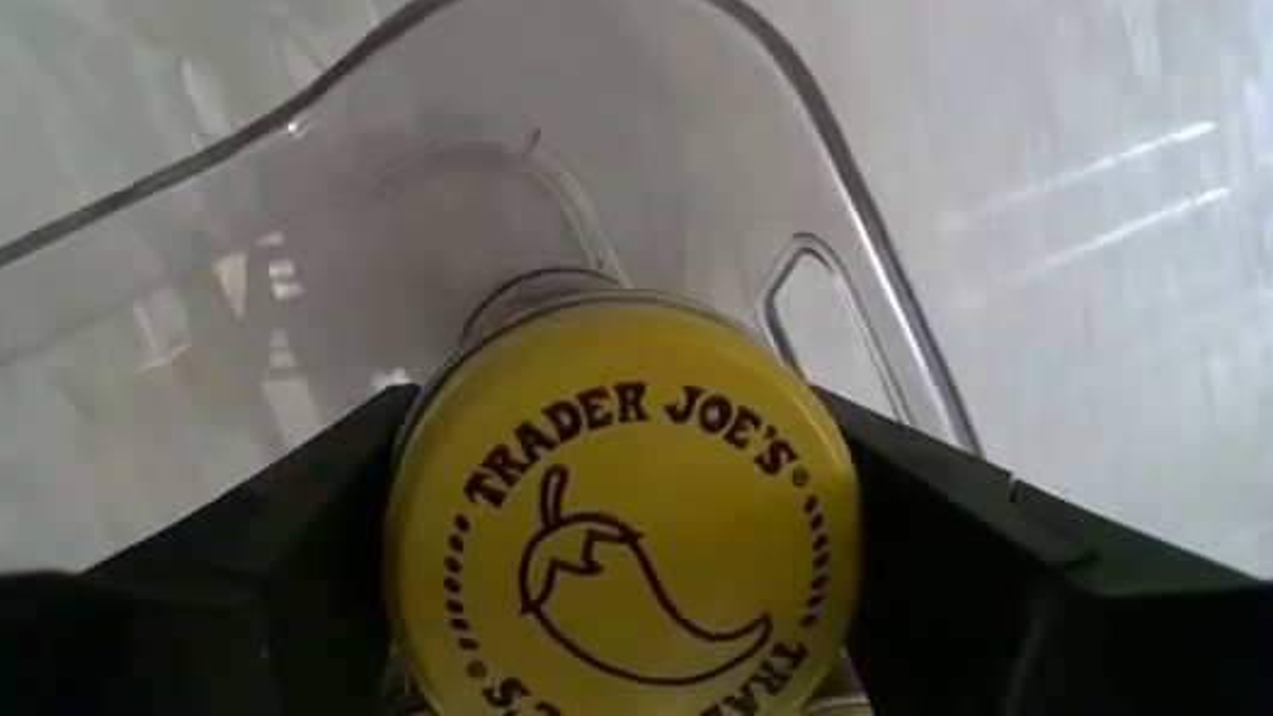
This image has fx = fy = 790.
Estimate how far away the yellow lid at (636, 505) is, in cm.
8.0
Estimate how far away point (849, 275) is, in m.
0.215
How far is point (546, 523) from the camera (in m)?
0.078
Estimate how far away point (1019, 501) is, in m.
0.070
